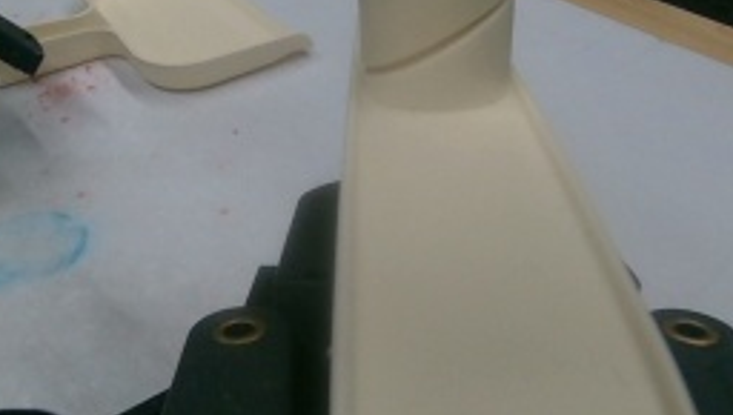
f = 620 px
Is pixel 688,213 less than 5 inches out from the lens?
no

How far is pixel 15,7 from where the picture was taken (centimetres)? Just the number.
44.9

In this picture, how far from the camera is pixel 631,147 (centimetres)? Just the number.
33.1

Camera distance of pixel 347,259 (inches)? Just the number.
3.3

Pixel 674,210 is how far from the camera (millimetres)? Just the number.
295

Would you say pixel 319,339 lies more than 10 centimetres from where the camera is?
no

